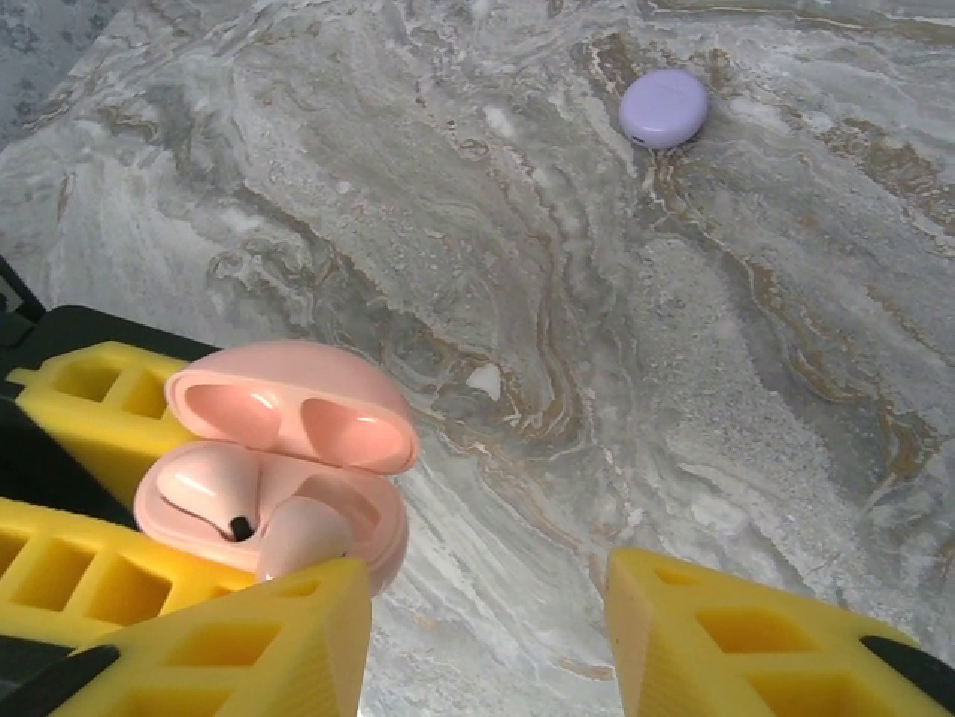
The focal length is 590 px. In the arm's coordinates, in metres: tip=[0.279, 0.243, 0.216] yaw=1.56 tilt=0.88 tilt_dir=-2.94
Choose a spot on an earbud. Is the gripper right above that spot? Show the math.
Earbud: pixel (211, 481)
Going straight down, the gripper lands at: (597, 600)
Offset right in the image ≈ -0.044 m
Offset up in the image ≈ 0.017 m
Image right, in the arm's axes = (cos(yaw), sin(yaw)) = (cos(1.56), sin(1.56)) = (0.011, 1.000)
Image up, in the arm's axes = (-sin(yaw), cos(yaw)) = (-1.000, 0.011)
Move = offset right * image right + offset up * image up = -0.044 * (0.011, 1.000) + 0.017 * (-1.000, 0.011) = (-0.017, -0.044) m
Target = tip + move = (0.279, 0.243) + (-0.017, -0.044) = (0.262, 0.199) m
Length of the move = sqrt((-0.017)^2 + (-0.044)^2) = 0.047 m
Lined up (within 0.02 m)? 0.047 >= 0.02, so no
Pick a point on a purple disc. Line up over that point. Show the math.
Purple disc: pixel (664, 105)
Going straight down, the gripper lands at: (597, 600)
Offset right in the image ≈ 0.067 m
Offset up in the image ≈ 0.260 m
Image right, in the arm's axes = (cos(yaw), sin(yaw)) = (cos(1.56), sin(1.56)) = (0.011, 1.000)
Image up, in the arm's axes = (-sin(yaw), cos(yaw)) = (-1.000, 0.011)
Move = offset right * image right + offset up * image up = 0.067 * (0.011, 1.000) + 0.260 * (-1.000, 0.011) = (-0.259, 0.070) m
Target = tip + move = (0.279, 0.243) + (-0.259, 0.070) = (0.020, 0.313) m
Length of the move = sqrt((-0.259)^2 + 0.070^2) = 0.268 m
Already lined up (within 0.02 m)? 0.268 >= 0.02, so no
